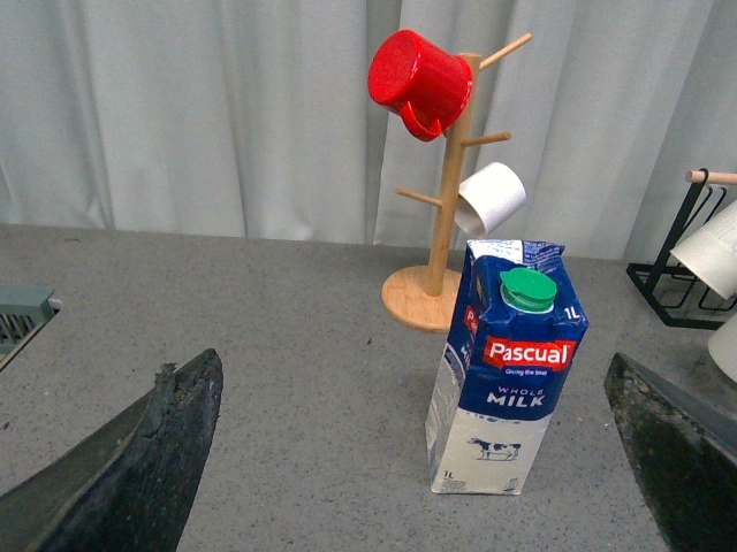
Q: Given a maximum jaw aperture of 20 cm, is the white cup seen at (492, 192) too wide to be grasped between the jaws?
(A) No
(B) Yes
A: (A)
Q: vertically in the picture, does the white cup go down or up to reach the green cap seen at (527, 290)?
(A) up
(B) down
A: (B)
Q: To reach where the green cap seen at (527, 290) sits, must the white cup move closer to the camera or farther from the camera?
(A) farther
(B) closer
A: (B)
Q: In the frame, which way do you look from the wooden mug tree to find the red mug: down or up?
(A) up
(B) down
A: (A)
Q: Thinking about the green cap seen at (527, 290), would the wooden mug tree need to go farther away from the camera or closer to the camera to end up in the same spot?
(A) farther
(B) closer
A: (B)
